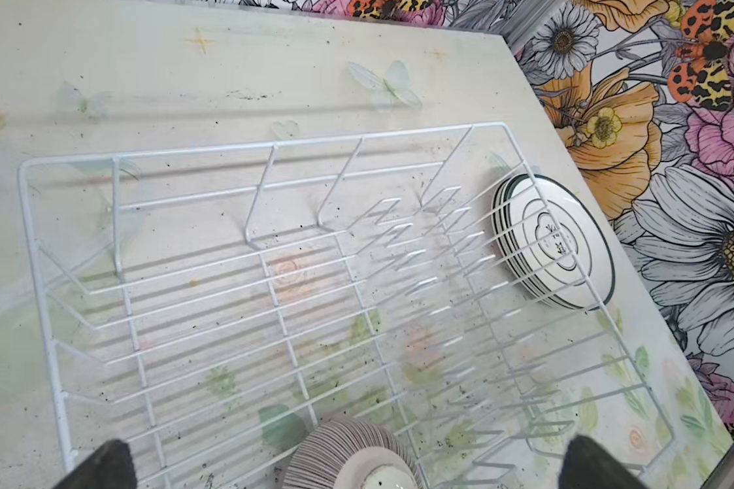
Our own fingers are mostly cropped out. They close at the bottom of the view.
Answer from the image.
The dish rack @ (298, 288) is at a depth of 42.0 centimetres.
For the fingers to line up with the dish rack, the hand should shift 4.5 centimetres left.
